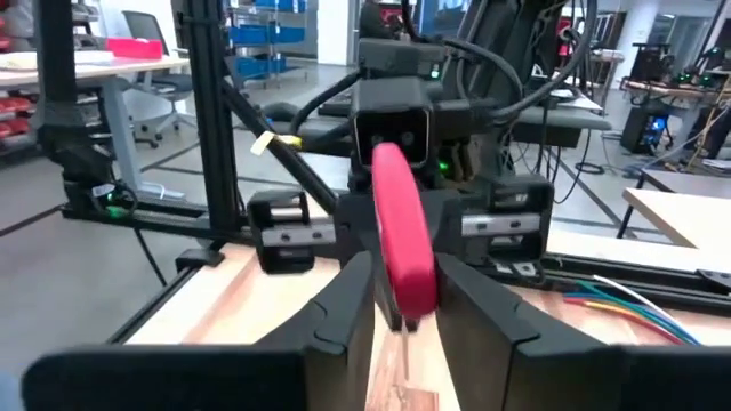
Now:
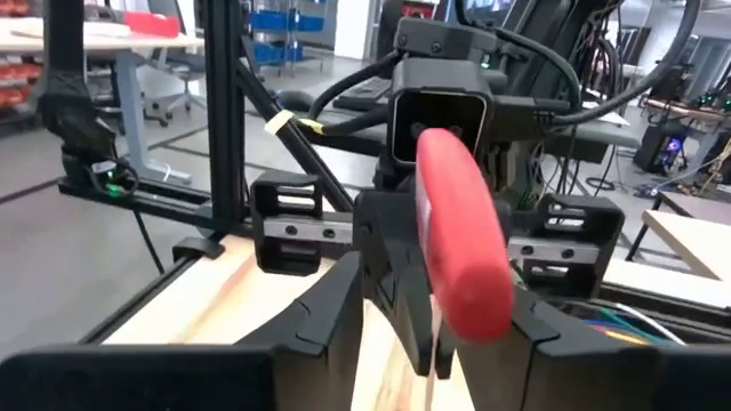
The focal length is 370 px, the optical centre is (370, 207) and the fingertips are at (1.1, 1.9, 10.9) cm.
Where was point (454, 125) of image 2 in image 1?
[406, 131]
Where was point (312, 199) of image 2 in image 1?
[300, 208]
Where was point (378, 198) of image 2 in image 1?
[352, 200]
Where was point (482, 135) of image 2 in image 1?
[430, 138]
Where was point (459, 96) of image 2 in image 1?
[404, 111]
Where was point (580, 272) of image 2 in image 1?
[532, 239]
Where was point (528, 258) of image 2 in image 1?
[483, 232]
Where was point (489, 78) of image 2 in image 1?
[430, 90]
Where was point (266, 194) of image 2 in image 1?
[261, 210]
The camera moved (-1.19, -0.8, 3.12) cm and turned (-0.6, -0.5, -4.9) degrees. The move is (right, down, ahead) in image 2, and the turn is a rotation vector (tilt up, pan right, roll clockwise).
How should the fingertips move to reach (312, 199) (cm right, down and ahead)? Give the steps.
Same point in image 1: (300, 208)
Lens distortion: small
Corrected for the turn = (300, 208) rotated by (0.6, 0.5, 4.9) degrees = (304, 198)
Parallax in x = 304 − 312 = -8 px, too small to triangulate
Depth by eye ≈ 19.7 cm
Right of the camera = (x − centre x) × depth / focal length = (312 − 370) × 19.7 / 370 = -3.1 cm
Down from the camera = (y − centre y) × depth / focal length = (199 − 207) × 19.7 / 370 = -0.4 cm
Offset = (right, down, depth) − fingertips = (-3.1, -0.4, 19.7) − (1.1, 1.9, 10.9) = (-4.2, -2.3, 8.8) cm
Between the fingers? no
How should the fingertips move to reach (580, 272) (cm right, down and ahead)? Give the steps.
Same point in image 1: (532, 239)
Lens distortion: small
Corrected for the turn = (532, 239) rotated by (0.6, 0.5, 4.9) degrees = (533, 249)
Parallax in x = 533 − 580 = -47 px
Pixels from centre = 533 − 370 = 163 px
Depth = (focal length × move right − pixels from centre × move ahead) / parallax = (370 × (-1.19) − 163 × 3.12) / (-47) = (-440.3 − 508.56) / (-47) = -948.86 / (-47) = 20.2 cm
Right of the camera = (x − centre x) × depth / focal length = (580 − 370) × 20.2 / 370 = 11.5 cm
Down from the camera = (y − centre y) × depth / focal length = (272 − 207) × 20.2 / 370 = 3.5 cm
Offset = (right, down, depth) − fingertips = (11.5, 3.5, 20.2) − (1.1, 1.9, 10.9) = (10.4, 1.6, 9.3) cm
Between the fingers? no
